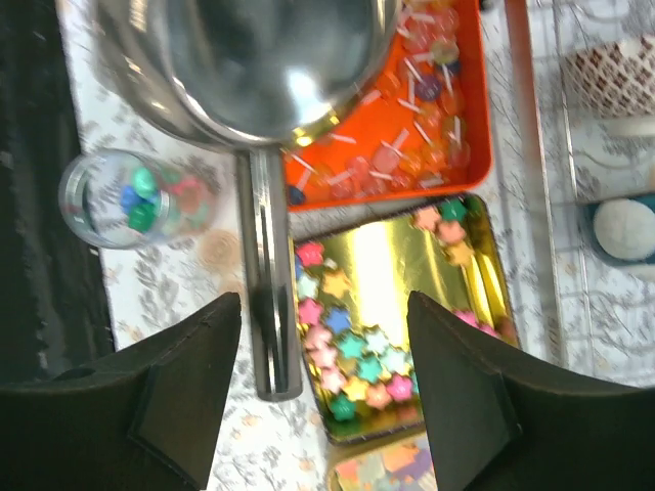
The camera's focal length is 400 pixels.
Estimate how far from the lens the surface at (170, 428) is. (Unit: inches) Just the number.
3.3
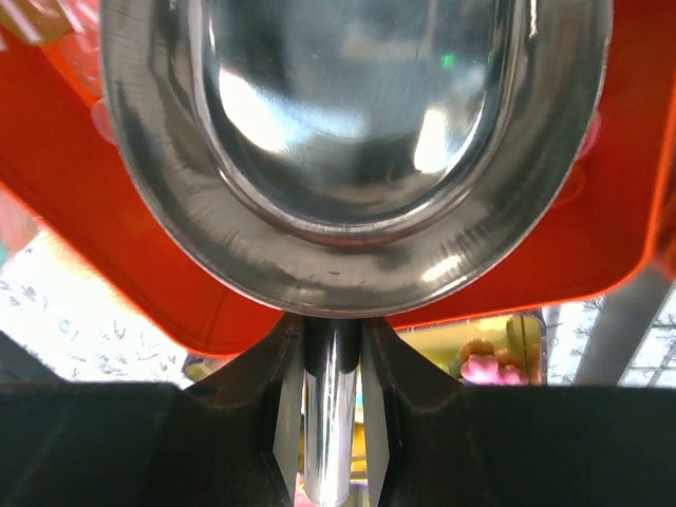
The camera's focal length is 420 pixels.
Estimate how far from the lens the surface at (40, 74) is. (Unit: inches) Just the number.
5.9
